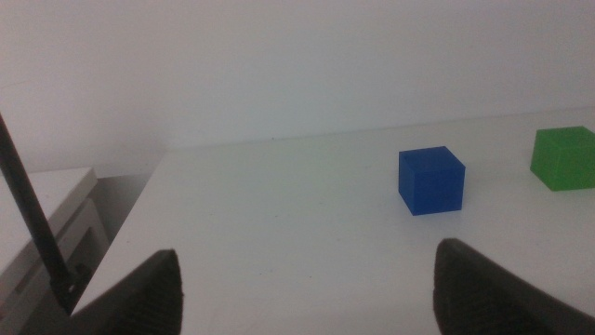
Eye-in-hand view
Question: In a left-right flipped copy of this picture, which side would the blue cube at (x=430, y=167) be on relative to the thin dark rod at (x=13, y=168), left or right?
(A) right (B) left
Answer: B

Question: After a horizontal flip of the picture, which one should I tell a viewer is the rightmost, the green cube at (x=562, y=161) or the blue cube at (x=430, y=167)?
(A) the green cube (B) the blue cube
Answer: B

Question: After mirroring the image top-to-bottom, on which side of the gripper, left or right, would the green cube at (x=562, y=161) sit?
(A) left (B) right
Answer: B

